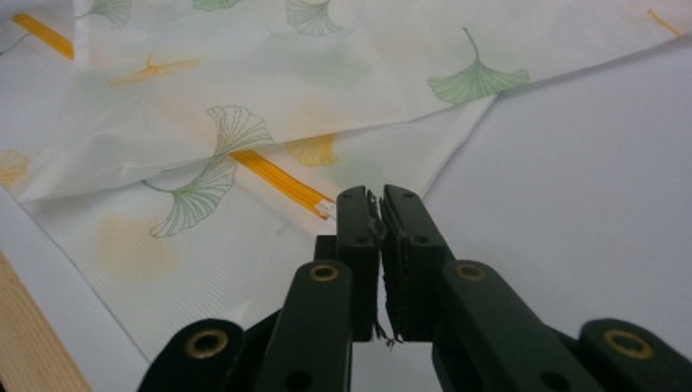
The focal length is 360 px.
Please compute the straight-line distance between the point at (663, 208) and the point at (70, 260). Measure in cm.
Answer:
About 28 cm.
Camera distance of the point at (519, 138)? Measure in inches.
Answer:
About 7 in.
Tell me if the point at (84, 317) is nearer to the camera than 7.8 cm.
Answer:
No.
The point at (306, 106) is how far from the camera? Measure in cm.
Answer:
About 21 cm.
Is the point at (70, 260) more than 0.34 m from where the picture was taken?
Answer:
No.
